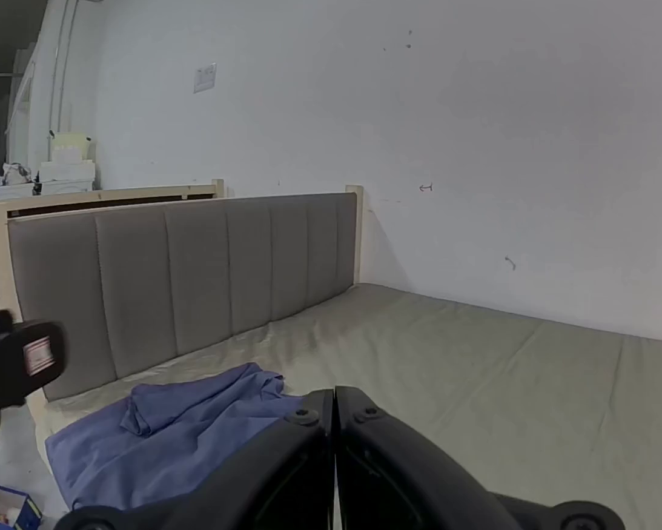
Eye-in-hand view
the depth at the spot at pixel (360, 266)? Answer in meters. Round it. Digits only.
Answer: 1.34
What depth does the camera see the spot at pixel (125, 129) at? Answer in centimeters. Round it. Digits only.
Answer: 274
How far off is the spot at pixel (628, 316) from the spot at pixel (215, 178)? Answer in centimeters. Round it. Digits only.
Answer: 208
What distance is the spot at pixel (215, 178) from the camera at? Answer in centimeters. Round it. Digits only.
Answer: 192
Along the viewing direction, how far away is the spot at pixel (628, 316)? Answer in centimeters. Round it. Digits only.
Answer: 82
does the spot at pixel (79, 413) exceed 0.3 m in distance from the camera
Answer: yep
